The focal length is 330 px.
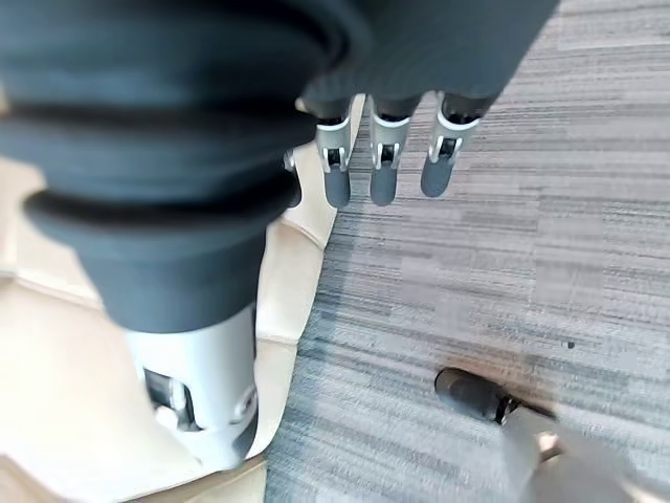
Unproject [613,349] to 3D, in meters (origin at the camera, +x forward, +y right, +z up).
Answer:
(0.520, 0.459, -0.128)

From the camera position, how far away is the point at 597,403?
1.685ft

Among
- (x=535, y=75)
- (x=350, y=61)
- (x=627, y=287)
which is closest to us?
(x=350, y=61)

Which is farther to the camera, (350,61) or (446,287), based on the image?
(446,287)

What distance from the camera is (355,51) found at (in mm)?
62

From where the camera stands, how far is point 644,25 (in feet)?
1.96

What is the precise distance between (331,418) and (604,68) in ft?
2.73

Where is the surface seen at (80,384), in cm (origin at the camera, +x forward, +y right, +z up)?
(36.3, -26.1, -12.7)

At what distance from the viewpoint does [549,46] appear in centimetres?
65.5

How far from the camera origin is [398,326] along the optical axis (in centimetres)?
64.2

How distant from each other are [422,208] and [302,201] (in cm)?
25.6

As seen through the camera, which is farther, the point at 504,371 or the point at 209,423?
the point at 504,371

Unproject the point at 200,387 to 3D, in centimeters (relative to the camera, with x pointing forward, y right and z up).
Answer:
(7.9, -2.8, -2.8)

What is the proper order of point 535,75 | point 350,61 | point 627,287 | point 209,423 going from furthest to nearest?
point 535,75 > point 627,287 > point 209,423 > point 350,61

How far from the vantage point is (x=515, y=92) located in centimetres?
65.9

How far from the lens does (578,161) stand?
1.939ft

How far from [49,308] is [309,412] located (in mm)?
473

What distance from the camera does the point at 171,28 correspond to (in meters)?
0.04

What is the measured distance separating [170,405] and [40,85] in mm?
68

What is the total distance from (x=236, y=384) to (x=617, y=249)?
686 mm

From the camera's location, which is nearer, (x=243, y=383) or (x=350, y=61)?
(x=350, y=61)

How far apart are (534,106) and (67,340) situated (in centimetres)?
84.0

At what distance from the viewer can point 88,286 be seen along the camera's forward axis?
390 mm
